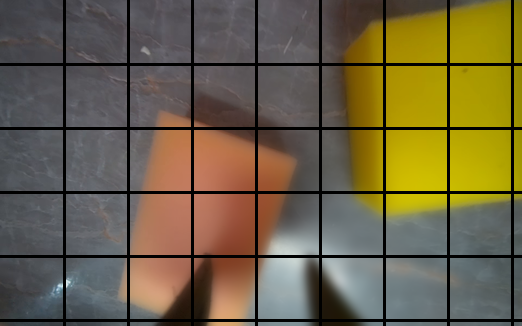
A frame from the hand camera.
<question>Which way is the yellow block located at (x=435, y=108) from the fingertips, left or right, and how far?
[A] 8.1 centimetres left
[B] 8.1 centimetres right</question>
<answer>B</answer>
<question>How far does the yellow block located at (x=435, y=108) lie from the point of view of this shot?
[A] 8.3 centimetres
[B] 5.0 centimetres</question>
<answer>A</answer>
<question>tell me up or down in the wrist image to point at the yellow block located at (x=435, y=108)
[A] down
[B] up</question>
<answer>B</answer>
